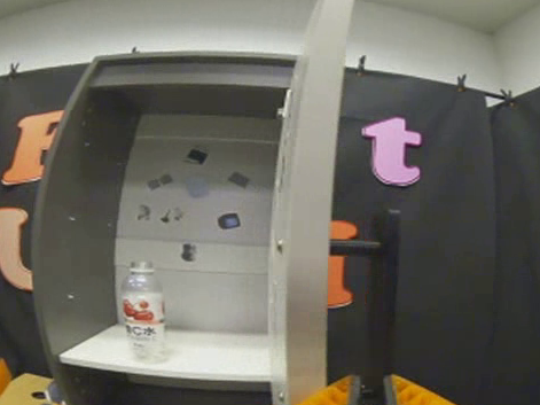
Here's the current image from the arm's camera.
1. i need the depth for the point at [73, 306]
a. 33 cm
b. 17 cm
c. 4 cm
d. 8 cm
a. 33 cm
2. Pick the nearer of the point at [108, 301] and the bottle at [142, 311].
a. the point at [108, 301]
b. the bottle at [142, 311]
b. the bottle at [142, 311]
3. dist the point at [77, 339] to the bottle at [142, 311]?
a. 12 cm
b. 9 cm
a. 12 cm
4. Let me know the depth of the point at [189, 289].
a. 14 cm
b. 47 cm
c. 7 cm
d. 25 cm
b. 47 cm
